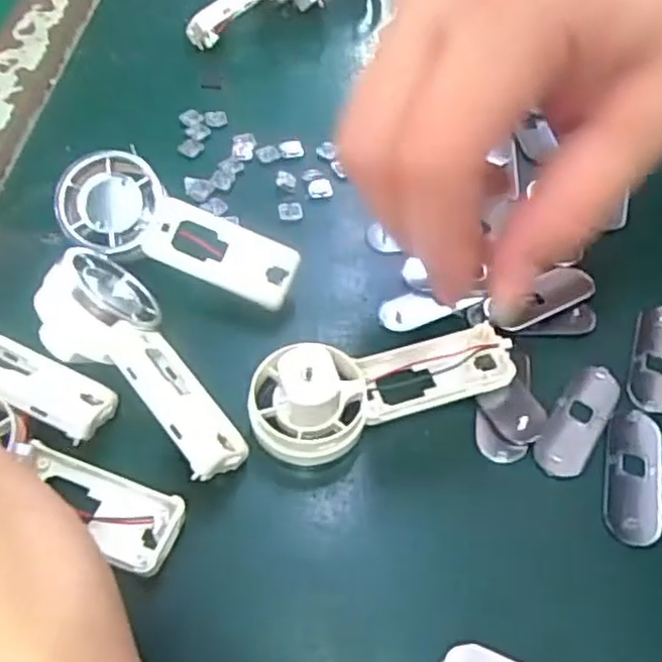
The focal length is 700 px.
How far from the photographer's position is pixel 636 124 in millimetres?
192

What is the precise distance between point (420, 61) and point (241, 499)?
14.4 cm

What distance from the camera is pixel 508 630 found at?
21.1 cm

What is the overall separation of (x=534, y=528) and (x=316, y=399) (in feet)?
0.278

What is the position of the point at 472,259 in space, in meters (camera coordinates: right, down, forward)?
(0.040, -0.020, 0.200)

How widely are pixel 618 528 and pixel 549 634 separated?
0.147ft

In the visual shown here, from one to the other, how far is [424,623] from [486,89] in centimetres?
15.4

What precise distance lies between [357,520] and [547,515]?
6.4 cm

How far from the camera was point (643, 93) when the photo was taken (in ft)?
0.619

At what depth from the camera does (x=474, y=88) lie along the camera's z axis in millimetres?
175

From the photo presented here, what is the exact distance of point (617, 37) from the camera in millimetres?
175

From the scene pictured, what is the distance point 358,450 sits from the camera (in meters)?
0.241

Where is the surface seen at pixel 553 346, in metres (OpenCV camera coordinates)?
(0.087, 0.006, 0.274)

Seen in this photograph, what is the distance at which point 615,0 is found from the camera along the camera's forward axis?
0.554ft

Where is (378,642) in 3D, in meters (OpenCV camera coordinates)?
(0.014, 0.092, 0.208)

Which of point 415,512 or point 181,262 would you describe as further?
point 181,262

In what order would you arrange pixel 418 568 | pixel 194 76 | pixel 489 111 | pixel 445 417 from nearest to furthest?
pixel 489 111
pixel 418 568
pixel 445 417
pixel 194 76

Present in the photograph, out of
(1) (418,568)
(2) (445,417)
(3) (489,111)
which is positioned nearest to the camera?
(3) (489,111)

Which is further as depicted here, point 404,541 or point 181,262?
point 181,262

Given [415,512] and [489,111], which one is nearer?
[489,111]

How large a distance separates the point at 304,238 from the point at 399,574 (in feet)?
0.475

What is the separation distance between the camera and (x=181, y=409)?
229mm

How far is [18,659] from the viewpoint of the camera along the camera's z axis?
14.3cm
